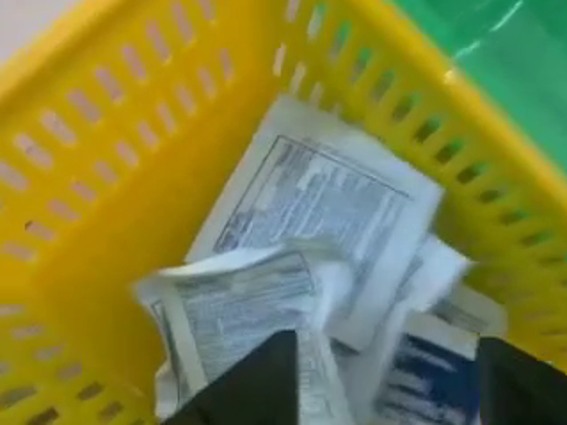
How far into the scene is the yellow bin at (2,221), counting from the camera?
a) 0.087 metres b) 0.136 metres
b
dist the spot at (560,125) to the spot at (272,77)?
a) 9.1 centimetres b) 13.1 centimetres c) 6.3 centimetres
a
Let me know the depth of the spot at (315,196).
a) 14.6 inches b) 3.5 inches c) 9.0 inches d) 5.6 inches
d
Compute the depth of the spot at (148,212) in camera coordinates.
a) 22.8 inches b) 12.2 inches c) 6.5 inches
c
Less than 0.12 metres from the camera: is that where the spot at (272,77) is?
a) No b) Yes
a
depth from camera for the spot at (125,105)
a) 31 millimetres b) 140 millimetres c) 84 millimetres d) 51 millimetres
b
